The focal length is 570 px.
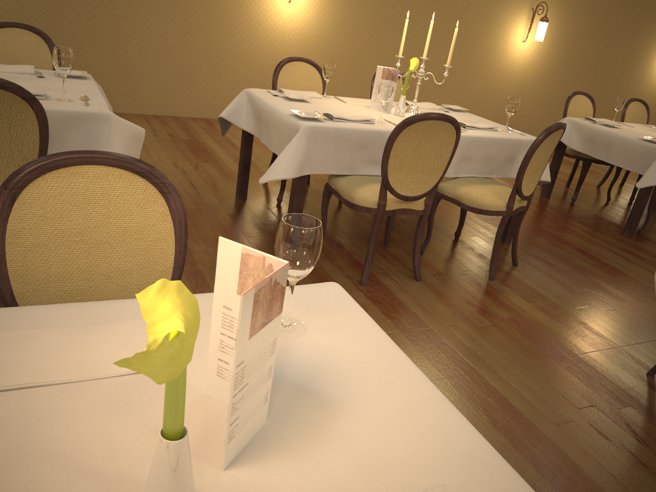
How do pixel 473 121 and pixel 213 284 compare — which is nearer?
pixel 213 284

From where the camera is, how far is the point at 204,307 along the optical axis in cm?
114

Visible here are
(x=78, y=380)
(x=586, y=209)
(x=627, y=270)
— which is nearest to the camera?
(x=78, y=380)

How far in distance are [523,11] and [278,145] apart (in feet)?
18.2

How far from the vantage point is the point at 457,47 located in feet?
23.4

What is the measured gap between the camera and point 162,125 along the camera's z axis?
18.2 ft

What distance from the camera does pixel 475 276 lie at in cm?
340

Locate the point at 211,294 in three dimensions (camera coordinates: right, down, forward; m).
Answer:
(-0.25, 0.10, 1.20)

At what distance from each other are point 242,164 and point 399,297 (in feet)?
5.08

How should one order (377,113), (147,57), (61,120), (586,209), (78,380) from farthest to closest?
(147,57), (586,209), (377,113), (61,120), (78,380)

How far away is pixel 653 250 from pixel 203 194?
3.45m

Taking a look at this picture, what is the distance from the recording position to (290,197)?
3156 mm

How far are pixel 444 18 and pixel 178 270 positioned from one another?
252 inches

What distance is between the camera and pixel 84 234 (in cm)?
132

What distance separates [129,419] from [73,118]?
199 centimetres

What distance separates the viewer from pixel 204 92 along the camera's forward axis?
6031 mm

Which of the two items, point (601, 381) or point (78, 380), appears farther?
point (601, 381)

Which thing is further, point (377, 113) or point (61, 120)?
point (377, 113)

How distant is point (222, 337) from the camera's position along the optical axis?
85cm

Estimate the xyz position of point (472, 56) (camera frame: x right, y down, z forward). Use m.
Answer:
(1.85, -2.44, 7.29)

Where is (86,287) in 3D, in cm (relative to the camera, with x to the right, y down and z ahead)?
(-57, 10, 135)

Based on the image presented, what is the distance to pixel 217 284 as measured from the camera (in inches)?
32.5

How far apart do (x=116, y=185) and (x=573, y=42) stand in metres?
8.10
